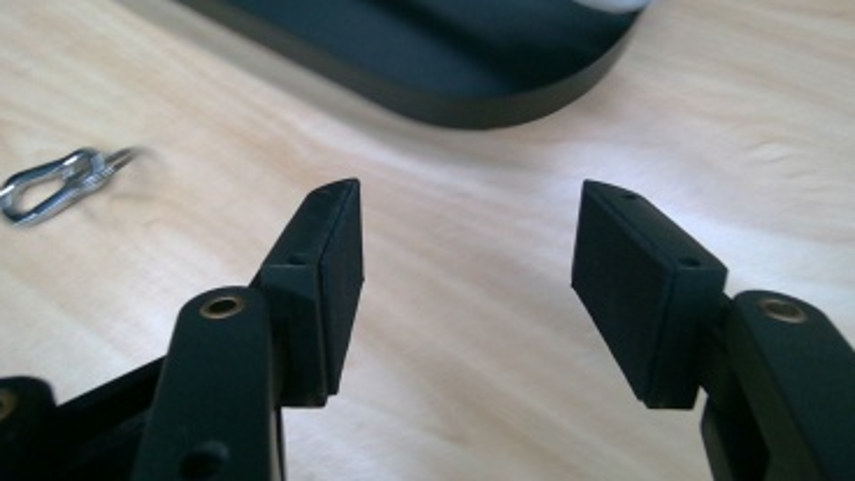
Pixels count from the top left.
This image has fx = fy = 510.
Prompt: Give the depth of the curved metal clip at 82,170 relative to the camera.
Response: ~209 millimetres

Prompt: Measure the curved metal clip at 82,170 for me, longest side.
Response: ~57 millimetres

